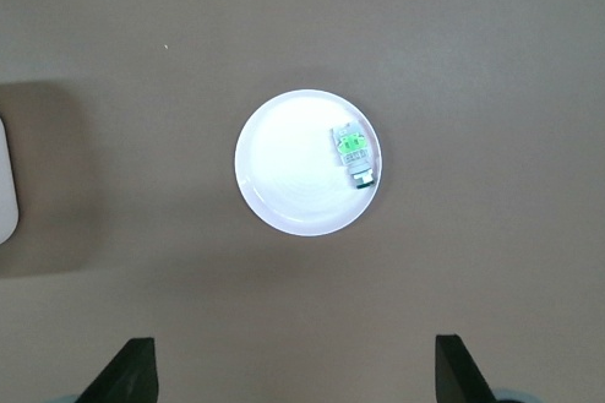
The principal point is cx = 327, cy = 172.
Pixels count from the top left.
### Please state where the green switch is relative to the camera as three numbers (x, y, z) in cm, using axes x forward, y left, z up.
(58.1, -3.4, 2.3)

